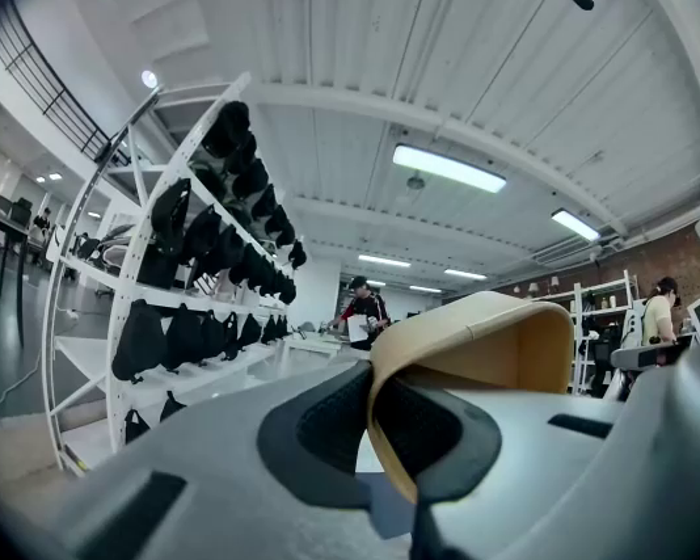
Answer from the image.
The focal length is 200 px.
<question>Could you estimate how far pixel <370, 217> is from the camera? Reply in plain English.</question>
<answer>The scene depth at pixel <370, 217> is 323 cm.</answer>
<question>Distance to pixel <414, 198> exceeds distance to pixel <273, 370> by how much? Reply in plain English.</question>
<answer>Taking pixel <273, 370> as the reference, pixel <414, 198> is farther away by 51 cm.</answer>
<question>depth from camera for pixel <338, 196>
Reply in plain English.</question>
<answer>Measured from the camera, pixel <338, 196> is 298 cm away.</answer>
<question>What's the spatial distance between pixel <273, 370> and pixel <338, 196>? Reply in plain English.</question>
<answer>In the real scene, pixel <273, 370> and pixel <338, 196> are separated by 262 cm, point to point.</answer>
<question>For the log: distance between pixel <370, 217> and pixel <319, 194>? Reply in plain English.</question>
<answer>Measured in 3D, the distance from pixel <370, 217> to pixel <319, 194> is 92 cm.</answer>
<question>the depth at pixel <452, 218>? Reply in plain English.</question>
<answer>The camera's distance to pixel <452, 218> comes out to 298 cm.</answer>
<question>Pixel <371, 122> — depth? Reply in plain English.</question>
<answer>In this image, the depth of pixel <371, 122> is roughly 159 cm.</answer>
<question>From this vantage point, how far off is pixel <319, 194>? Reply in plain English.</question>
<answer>The camera is separated from pixel <319, 194> by 301 cm.</answer>
